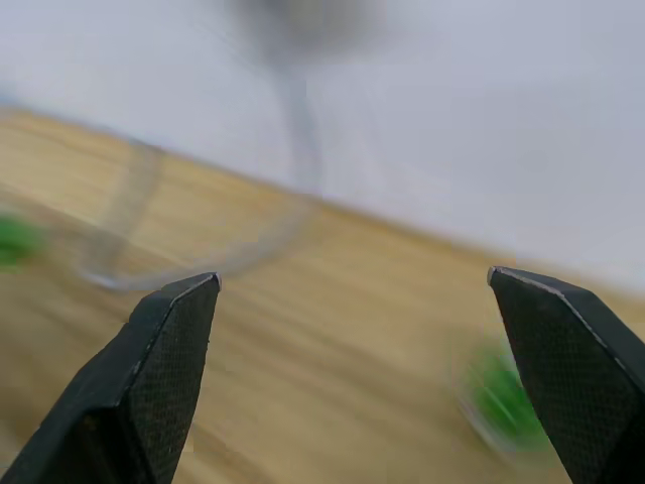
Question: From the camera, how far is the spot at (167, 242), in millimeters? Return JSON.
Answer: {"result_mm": 281}

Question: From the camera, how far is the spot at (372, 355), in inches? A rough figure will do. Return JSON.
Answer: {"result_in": 8}

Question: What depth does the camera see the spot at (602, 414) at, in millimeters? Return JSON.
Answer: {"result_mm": 64}

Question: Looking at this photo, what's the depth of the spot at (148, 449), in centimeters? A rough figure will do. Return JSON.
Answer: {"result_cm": 6}

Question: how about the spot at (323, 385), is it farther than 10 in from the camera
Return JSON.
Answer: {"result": false}

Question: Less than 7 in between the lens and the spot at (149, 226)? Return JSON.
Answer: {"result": false}

